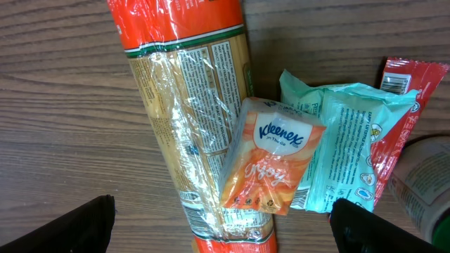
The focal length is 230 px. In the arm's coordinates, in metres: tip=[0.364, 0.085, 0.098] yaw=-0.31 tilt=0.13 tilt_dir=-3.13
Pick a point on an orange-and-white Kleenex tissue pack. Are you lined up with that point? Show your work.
Orange-and-white Kleenex tissue pack: pixel (278, 132)
Going straight down, the gripper lands at: (234, 142)
Error right in the image: about 0.026 m
Error up in the image: about 0.009 m
Image right, in the arm's axes = (cos(yaw), sin(yaw)) = (cos(-0.31), sin(-0.31)) = (0.952, -0.305)
Image up, in the arm's axes = (-sin(yaw), cos(yaw)) = (0.305, 0.952)
Move = error right * image right + error up * image up = 0.026 * (0.952, -0.305) + 0.009 * (0.305, 0.952) = (0.027, 0.001) m
Target = tip + move = (0.364, 0.085) + (0.027, 0.001) = (0.391, 0.086) m
Length of the move = sqrt(0.027^2 + 0.001^2) = 0.027 m
Lined up (within 0.02 m)? 0.027 >= 0.02, so no
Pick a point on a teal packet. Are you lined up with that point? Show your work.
Teal packet: pixel (358, 109)
Going straight down, the gripper lands at: (234, 142)
Error right in the image: about 0.076 m
Error up in the image: about 0.019 m
Image right, in the arm's axes = (cos(yaw), sin(yaw)) = (cos(-0.31), sin(-0.31)) = (0.952, -0.305)
Image up, in the arm's axes = (-sin(yaw), cos(yaw)) = (0.305, 0.952)
Move = error right * image right + error up * image up = 0.076 * (0.952, -0.305) + 0.019 * (0.305, 0.952) = (0.078, -0.005) m
Target = tip + move = (0.364, 0.085) + (0.078, -0.005) = (0.442, 0.080) m
Length of the move = sqrt(0.078^2 + (-0.005)^2) = 0.078 m
Lined up (within 0.02 m)? 0.078 >= 0.02, so no
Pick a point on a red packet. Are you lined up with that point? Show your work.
Red packet: pixel (410, 74)
Going straight down, the gripper lands at: (234, 142)
Error right in the image: about 0.111 m
Error up in the image: about 0.037 m
Image right, in the arm's axes = (cos(yaw), sin(yaw)) = (cos(-0.31), sin(-0.31)) = (0.952, -0.305)
Image up, in the arm's axes = (-sin(yaw), cos(yaw)) = (0.305, 0.952)
Move = error right * image right + error up * image up = 0.111 * (0.952, -0.305) + 0.037 * (0.305, 0.952) = (0.117, 0.001) m
Target = tip + move = (0.364, 0.085) + (0.117, 0.001) = (0.481, 0.086) m
Length of the move = sqrt(0.117^2 + 0.001^2) = 0.117 m
Lined up (within 0.02 m)? 0.117 >= 0.02, so no
